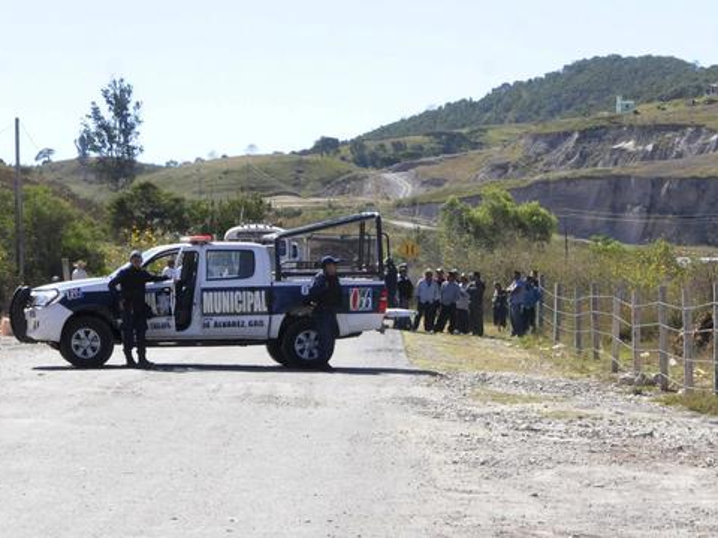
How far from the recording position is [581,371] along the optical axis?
23.6m

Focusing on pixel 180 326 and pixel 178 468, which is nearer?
pixel 178 468

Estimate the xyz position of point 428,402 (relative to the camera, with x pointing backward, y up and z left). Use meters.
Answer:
(-16.49, -1.53, -0.80)

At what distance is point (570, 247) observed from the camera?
63.5m

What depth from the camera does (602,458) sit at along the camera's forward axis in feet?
39.8

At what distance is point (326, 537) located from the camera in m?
8.36

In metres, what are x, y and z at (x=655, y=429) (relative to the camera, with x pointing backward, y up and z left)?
(-14.37, -1.61, -2.96)

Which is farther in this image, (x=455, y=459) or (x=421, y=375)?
(x=421, y=375)

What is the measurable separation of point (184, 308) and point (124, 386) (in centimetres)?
446

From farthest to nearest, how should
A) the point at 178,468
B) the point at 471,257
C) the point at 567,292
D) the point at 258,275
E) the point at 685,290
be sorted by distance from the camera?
the point at 471,257 → the point at 567,292 → the point at 258,275 → the point at 685,290 → the point at 178,468

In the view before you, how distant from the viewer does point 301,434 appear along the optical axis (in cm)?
1308

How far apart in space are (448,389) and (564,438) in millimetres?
4988

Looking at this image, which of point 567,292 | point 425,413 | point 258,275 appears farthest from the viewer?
point 567,292

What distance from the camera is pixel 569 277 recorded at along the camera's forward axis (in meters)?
43.5

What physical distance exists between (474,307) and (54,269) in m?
21.2

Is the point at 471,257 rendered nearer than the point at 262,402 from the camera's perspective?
No

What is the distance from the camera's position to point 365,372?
21.0 m

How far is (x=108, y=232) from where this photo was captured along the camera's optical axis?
7516cm

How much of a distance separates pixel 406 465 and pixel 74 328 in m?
10.7

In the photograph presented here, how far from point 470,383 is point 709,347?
1065 cm

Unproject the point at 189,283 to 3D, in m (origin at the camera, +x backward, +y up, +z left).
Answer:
(-21.76, -0.22, 2.57)

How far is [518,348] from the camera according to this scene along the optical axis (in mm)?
31088

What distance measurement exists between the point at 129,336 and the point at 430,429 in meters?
7.84
